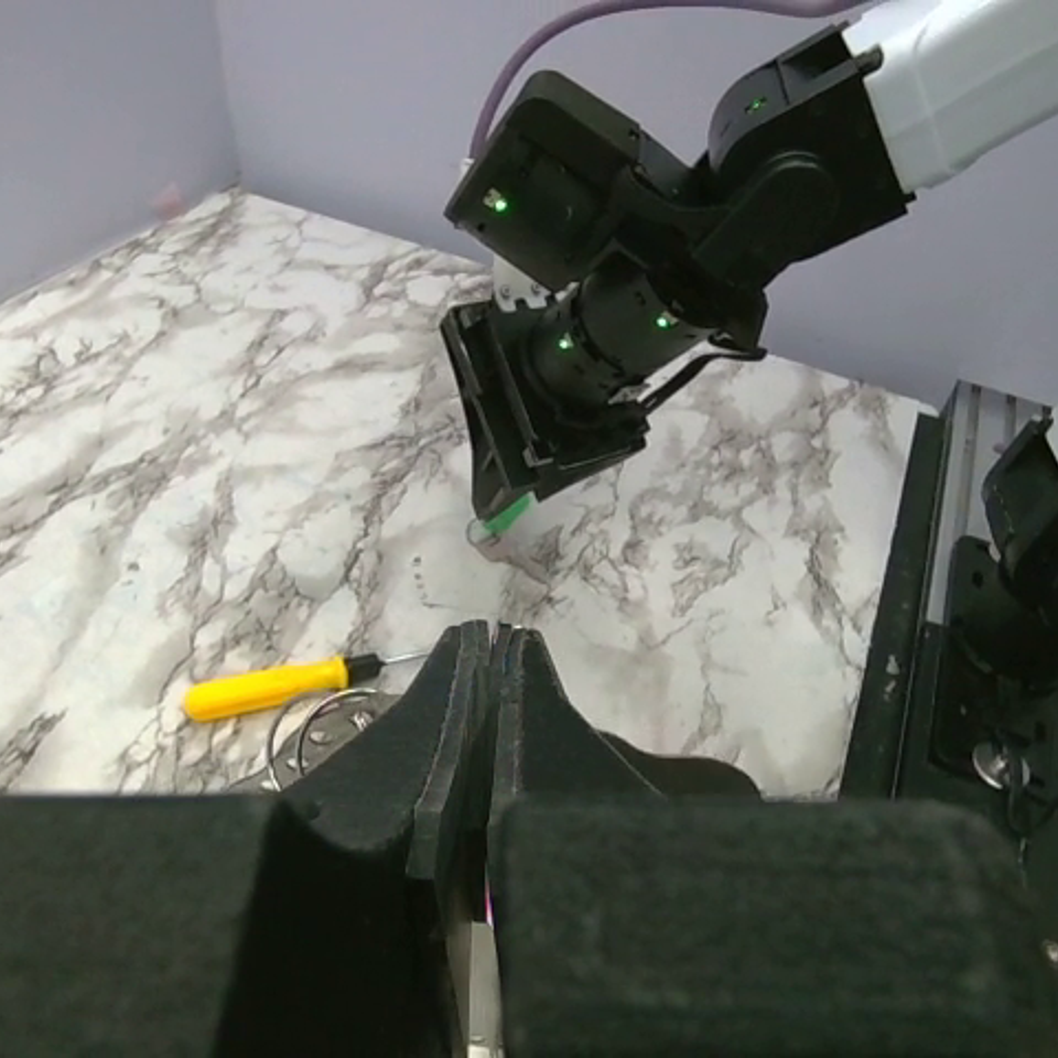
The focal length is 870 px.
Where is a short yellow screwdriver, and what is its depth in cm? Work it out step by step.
Position in the image: (232, 695)
Edges: (187, 705), (414, 660)
Size in the image = √((414 - 187)² + (705 - 660)²) = 231 px
Actual size ≈ 11.9 cm
Depth = focal length · actual size / size in the image = 870 · 11.9 / 231 = 44.8 cm
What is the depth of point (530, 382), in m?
0.420
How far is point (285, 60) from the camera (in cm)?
80.9
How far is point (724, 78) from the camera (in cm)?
66.9
